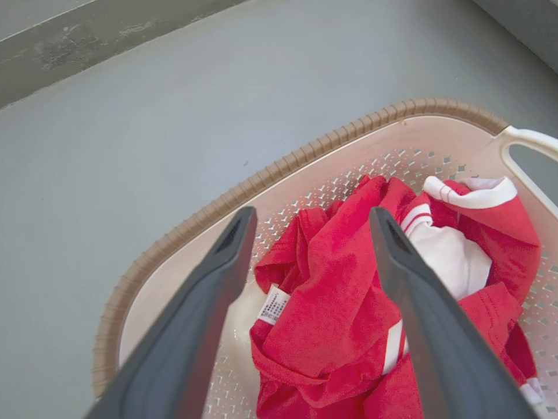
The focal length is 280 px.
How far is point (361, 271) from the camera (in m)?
0.174
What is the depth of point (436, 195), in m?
0.189
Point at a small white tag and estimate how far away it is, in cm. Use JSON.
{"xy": [274, 304], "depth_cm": 21.3}
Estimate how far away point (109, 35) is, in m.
0.375
